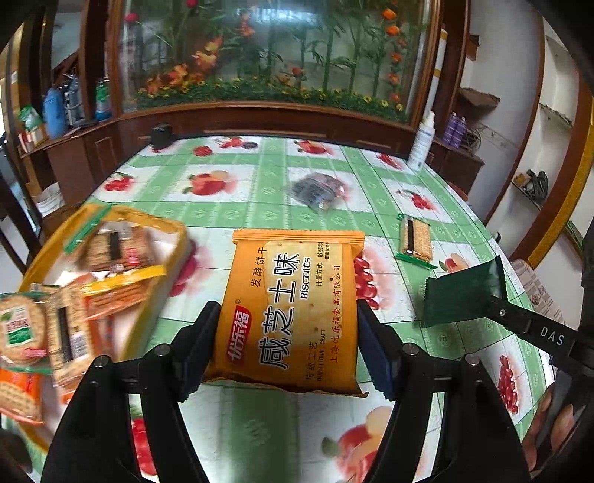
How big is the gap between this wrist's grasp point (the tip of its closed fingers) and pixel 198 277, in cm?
13.5

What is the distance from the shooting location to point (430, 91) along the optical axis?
0.99 m

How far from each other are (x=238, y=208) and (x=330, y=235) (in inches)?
8.34

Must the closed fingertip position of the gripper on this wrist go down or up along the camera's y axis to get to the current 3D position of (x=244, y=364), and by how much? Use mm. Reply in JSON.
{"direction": "down", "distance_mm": 18}

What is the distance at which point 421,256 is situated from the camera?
0.26 meters

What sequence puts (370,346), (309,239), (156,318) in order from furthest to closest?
(156,318)
(309,239)
(370,346)

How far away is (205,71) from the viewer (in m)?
0.88

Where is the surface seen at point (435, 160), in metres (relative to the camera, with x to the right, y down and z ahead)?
(0.930, -0.513, 1.127)

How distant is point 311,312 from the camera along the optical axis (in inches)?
4.09

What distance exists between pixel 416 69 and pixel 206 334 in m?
1.57

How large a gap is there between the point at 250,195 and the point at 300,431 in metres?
0.31

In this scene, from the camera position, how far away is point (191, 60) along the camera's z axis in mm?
813

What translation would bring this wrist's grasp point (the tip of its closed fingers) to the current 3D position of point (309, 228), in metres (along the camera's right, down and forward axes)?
(0.031, -0.054, 0.172)

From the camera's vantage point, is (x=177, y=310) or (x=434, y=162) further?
(x=434, y=162)

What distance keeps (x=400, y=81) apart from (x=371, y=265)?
1.34m

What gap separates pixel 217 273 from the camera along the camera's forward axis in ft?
0.77

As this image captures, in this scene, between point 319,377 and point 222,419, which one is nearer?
point 319,377

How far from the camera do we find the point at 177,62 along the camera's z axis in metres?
0.81

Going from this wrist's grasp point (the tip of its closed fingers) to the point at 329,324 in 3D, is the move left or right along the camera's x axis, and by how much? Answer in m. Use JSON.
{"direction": "right", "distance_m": 0.020}

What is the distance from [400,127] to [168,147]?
1224 millimetres

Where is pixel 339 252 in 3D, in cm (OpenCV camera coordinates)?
(3.0, 0.5, 12.4)

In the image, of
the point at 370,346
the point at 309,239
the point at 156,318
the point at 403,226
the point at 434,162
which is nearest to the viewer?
the point at 370,346

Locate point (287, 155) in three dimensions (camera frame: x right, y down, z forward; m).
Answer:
(0.005, -0.189, 0.471)

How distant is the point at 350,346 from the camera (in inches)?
3.62

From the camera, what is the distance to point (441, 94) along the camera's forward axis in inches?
39.01

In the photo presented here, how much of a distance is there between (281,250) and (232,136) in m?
0.51

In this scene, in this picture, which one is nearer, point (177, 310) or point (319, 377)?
point (319, 377)
